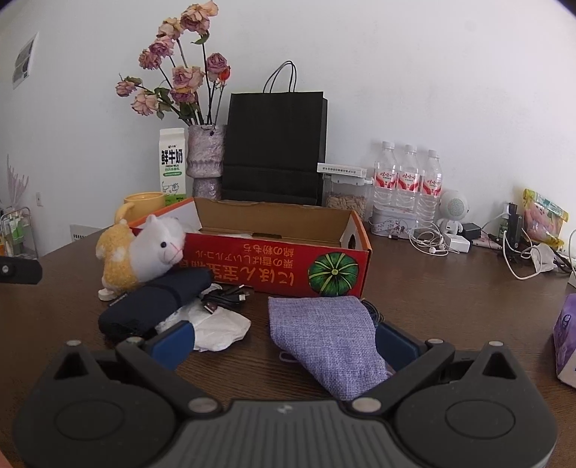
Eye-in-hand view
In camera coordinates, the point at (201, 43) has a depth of 48.9 cm.
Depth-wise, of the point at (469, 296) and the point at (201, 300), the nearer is the point at (201, 300).
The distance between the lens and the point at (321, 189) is 68.7 cm.
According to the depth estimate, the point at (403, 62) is 61.9 cm from the camera.
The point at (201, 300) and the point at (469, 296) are 38.4 cm apart.
